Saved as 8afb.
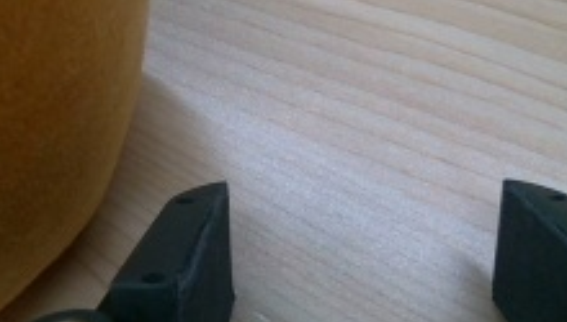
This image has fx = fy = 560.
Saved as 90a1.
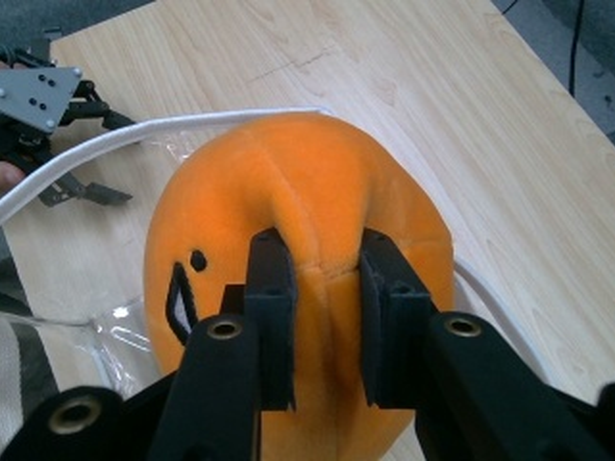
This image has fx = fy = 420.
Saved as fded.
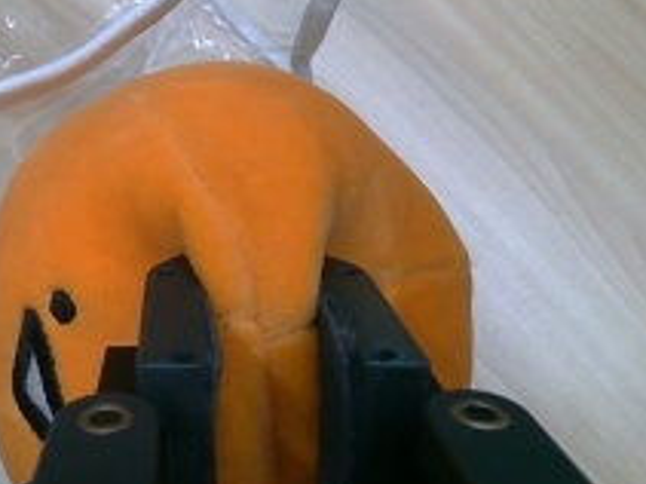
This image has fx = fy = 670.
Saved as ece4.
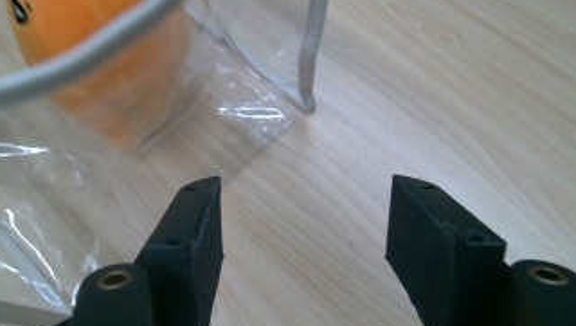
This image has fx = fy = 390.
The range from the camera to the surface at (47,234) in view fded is 11 centimetres.
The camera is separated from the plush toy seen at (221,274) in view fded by 9 centimetres.
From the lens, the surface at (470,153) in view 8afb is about 12 centimetres away.
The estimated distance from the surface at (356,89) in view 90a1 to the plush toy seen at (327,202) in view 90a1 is 40 centimetres.
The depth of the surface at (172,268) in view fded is 10 centimetres.
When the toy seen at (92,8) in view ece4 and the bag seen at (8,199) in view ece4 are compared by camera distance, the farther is the bag.
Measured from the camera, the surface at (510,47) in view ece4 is 35 centimetres away.
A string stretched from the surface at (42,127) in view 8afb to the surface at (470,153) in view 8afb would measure 9 centimetres.
